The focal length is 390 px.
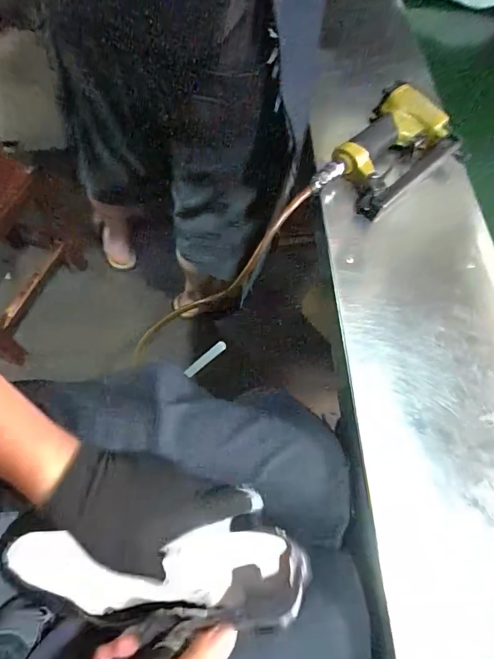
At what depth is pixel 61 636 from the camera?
30.8cm

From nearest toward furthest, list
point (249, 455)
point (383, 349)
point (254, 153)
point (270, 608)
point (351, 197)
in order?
point (270, 608)
point (249, 455)
point (383, 349)
point (351, 197)
point (254, 153)

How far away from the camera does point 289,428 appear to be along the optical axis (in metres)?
0.391

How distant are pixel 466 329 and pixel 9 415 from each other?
0.456 metres

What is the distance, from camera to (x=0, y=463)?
0.273 m

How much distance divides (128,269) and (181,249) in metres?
0.381

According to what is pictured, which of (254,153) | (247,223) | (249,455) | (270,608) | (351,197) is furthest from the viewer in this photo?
(247,223)

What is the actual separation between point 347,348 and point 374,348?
1.17 inches

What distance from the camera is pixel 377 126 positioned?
0.537m

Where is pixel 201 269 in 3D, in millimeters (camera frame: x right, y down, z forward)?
(-102, -137, 885)

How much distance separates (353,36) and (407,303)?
680 millimetres

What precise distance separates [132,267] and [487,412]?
1.002 metres

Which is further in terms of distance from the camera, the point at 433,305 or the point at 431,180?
the point at 431,180

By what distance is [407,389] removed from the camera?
405 mm

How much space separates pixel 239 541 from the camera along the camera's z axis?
1.038 feet

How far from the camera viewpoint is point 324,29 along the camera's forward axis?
76.8 cm

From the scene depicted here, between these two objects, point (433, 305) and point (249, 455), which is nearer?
point (249, 455)

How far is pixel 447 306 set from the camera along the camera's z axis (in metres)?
0.456

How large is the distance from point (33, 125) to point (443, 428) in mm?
1433

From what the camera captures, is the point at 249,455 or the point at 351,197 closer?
the point at 249,455

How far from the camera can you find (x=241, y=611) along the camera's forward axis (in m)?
0.282

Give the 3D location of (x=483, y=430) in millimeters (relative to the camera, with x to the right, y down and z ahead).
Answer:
(239, 102, 396)

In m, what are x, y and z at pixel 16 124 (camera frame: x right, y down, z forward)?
(-0.704, -0.628, 1.197)
